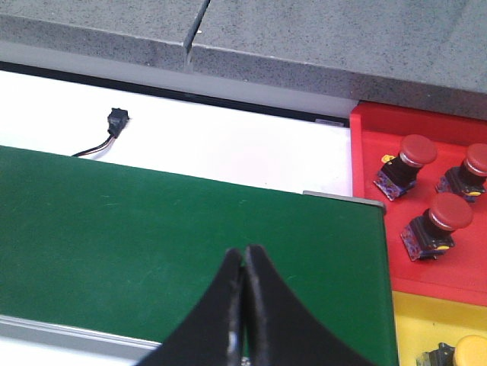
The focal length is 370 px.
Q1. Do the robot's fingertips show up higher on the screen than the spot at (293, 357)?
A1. yes

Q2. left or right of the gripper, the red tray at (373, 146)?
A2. right

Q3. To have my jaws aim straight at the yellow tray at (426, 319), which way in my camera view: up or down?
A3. down

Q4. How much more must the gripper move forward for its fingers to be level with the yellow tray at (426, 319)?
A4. about 0.189 m

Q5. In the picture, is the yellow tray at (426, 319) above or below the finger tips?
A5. below

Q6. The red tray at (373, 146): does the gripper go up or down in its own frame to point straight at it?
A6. down

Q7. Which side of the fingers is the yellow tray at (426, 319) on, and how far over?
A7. right: 0.170 m

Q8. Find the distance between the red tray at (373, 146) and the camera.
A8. about 0.492 m

